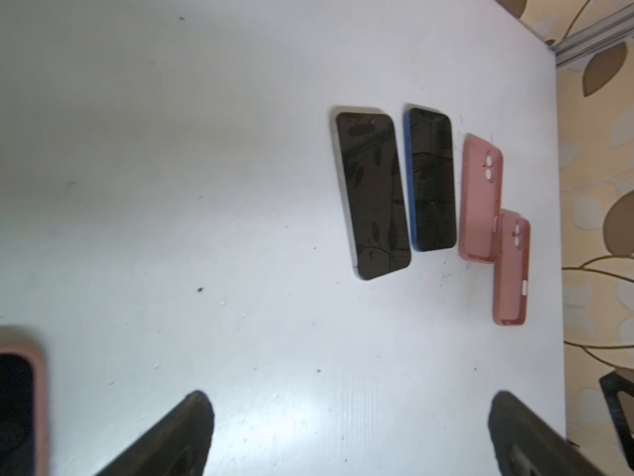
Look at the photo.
Q1. Nudging the blue phone at column 431, row 180 so it sits further from the image's vertical centre line means moving it which way, right or left? Return JSON.
A1. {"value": "right"}

Q2. If only the blue phone at column 431, row 180 can be moved, which way, left or right, should it go in the camera image to line up with the gripper? Return JSON.
A2. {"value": "left"}

